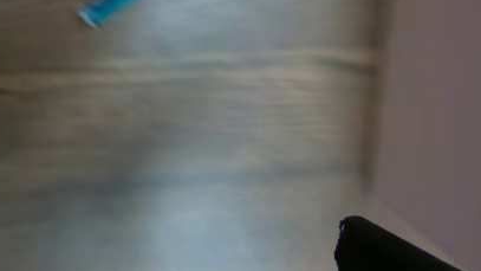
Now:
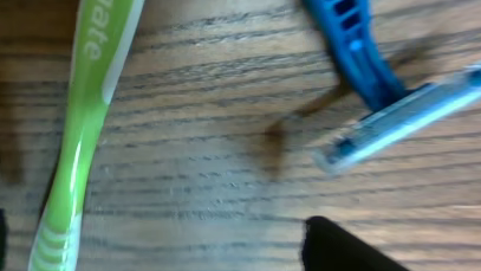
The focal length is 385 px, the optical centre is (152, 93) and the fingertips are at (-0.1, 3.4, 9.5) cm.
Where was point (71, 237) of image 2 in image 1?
out of view
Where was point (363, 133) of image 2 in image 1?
[105, 2]
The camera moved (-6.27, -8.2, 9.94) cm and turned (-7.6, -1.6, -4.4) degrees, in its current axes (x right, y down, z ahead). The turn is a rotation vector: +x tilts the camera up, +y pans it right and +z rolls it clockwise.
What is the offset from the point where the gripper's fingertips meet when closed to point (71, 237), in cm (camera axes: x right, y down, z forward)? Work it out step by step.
Same point in image 1: out of view, so can't triangulate
Depth ≈ 10.1 cm
Right of the camera = (x - centre x) * depth / focal length = (71 - 152) * 10.1 / 385 = -2.1 cm
Down from the camera = (y - centre y) * depth / focal length = (237 - 93) * 10.1 / 385 = 3.8 cm
Offset = (right, down, depth) - fingertips = (-2.1, 3.8, 10.1) - (-0.1, 3.4, 9.5) = (-2.0, 0.4, 0.6) cm
Between the fingers? maybe
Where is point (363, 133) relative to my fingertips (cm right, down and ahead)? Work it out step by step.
Same point in image 1: (105, 2)
Lens distortion: small
Without the rotation = (105, 2) rotated by (7.6, 1.6, 4.4) degrees = (124, -57)
Shift in x = 124 - 363 = -239 px
Pixels from centre = 124 - 152 = -28 px
Depth = (focal length * move right - pixels from centre * move ahead) / shift = (385 * (-6.27) - (-28) * 9.94) / (-239) = (-2413.95 - (-278.32)) / (-239) = -2135.63 / (-239) = 8.9 cm
Right of the camera = (x - centre x) * depth / focal length = (363 - 152) * 8.9 / 385 = 4.9 cm
Down from the camera = (y - centre y) * depth / focal length = (133 - 93) * 8.9 / 385 = 0.9 cm
Offset = (right, down, depth) - fingertips = (4.9, 0.9, 8.9) - (-0.1, 3.4, 9.5) = (5.0, -2.5, -0.6) cm
Between the fingers? no
